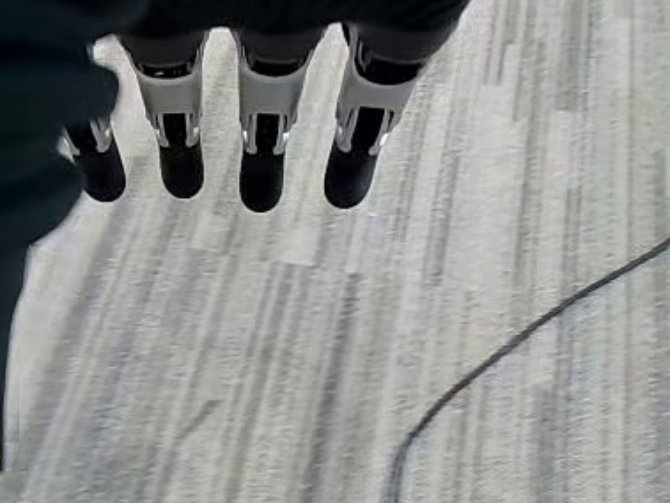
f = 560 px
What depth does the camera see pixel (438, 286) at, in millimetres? 585 millimetres
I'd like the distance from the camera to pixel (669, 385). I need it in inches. 21.1 inches
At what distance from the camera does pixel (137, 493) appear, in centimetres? 46.5 centimetres
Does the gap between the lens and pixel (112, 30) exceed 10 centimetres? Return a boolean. false
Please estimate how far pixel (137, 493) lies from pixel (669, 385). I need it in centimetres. 47.0 centimetres
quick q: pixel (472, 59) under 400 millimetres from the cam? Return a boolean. false
